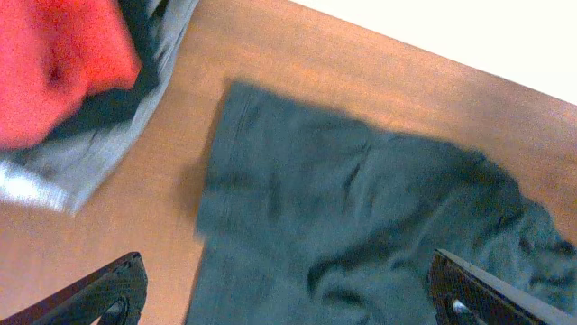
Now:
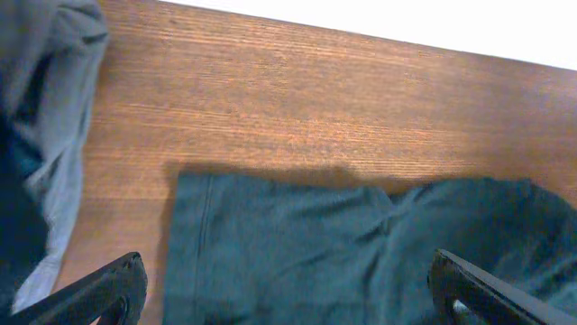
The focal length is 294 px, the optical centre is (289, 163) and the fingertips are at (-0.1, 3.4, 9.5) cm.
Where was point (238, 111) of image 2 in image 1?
[279, 53]
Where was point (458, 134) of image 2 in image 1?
[429, 109]
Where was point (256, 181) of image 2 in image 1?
[282, 99]
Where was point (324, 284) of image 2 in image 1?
[317, 180]
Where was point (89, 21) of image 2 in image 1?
out of view
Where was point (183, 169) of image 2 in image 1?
[235, 80]
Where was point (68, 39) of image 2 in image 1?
out of view
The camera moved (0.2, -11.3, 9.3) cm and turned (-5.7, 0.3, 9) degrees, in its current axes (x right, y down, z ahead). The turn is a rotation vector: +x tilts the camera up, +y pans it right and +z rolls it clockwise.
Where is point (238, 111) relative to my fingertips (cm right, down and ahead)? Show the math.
In image 1: (279, 53)
Lens distortion: small
With the camera's turn undone = (279, 53) rotated by (5.7, -0.3, -9) degrees = (257, 22)
Shift in y = 22 - 111 = -89 px
Pixels from centre = 22 - 163 = -141 px
Depth = (focal length * move down - pixels from centre * move ahead) / shift = (294 * (-11.3) - (-141) * 9.3) / (-89) = (-3322.2 - (-1311.3)) / (-89) = -2010.9 / (-89) = 22.6 cm
Right of the camera = (x - centre x) * depth / focal length = (238 - 289) * 22.6 / 294 = -3.9 cm
Down from the camera = (y - centre y) * depth / focal length = (111 - 163) * 22.6 / 294 = -4.0 cm
From the fingertips = (right, down, depth) - fingertips = (-3.9, -4.0, 22.6) - (-0.1, 3.4, 9.5) = (-3.8, -7.4, 13.1) cm
If I closed now, would that point be between the fingertips? no
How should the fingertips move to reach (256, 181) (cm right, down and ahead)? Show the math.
In image 1: (282, 99)
Lens distortion: small
With the camera's turn undone = (282, 99) rotated by (5.7, -0.3, -9) degrees = (268, 70)
Shift in y = 70 - 181 = -111 px
Pixels from centre = 70 - 163 = -93 px
Depth = (focal length * move down - pixels from centre * move ahead) / shift = (294 * (-11.3) - (-93) * 9.3) / (-111) = (-3322.2 - (-864.9)) / (-111) = -2457.3 / (-111) = 22.1 cm
Right of the camera = (x - centre x) * depth / focal length = (256 - 289) * 22.1 / 294 = -2.5 cm
Down from the camera = (y - centre y) * depth / focal length = (181 - 163) * 22.1 / 294 = 1.4 cm
From the fingertips = (right, down, depth) - fingertips = (-2.5, 1.4, 22.1) - (-0.1, 3.4, 9.5) = (-2.4, -2.0, 12.6) cm
If I closed now, would that point be between the fingertips? no
